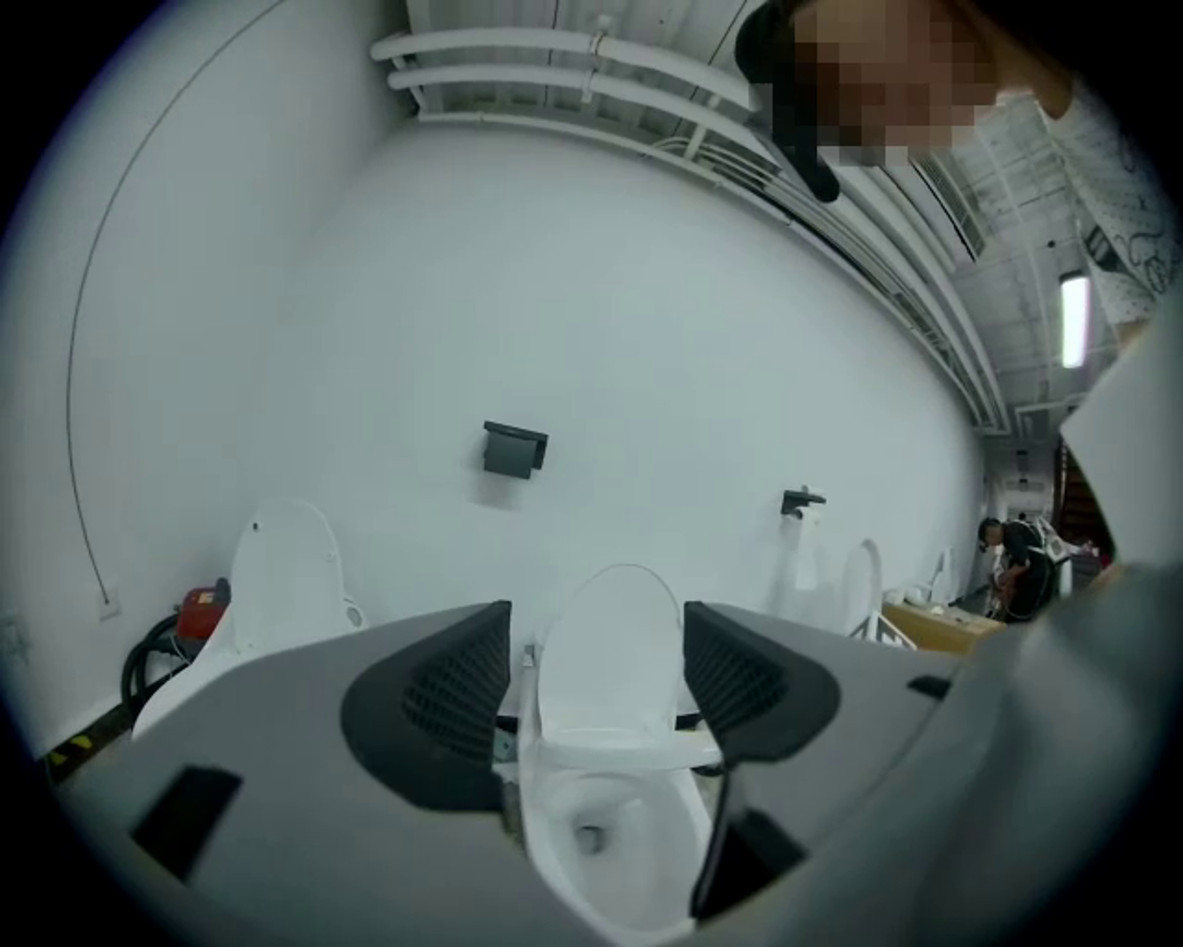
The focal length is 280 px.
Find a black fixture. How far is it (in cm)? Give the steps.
Pixel: (514, 452)
Edges: (507, 473), (517, 428)
Size in the image = sqrt((517 - 507)^2 + (473 - 428)^2) = 46 px
Physical size ≈ 12.4 cm
Depth = focal length * physical size / size in the image = 280 * 12.4 / 46 = 75.5 cm
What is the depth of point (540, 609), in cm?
83.9
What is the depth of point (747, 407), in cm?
97.1
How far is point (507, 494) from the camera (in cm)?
81.9
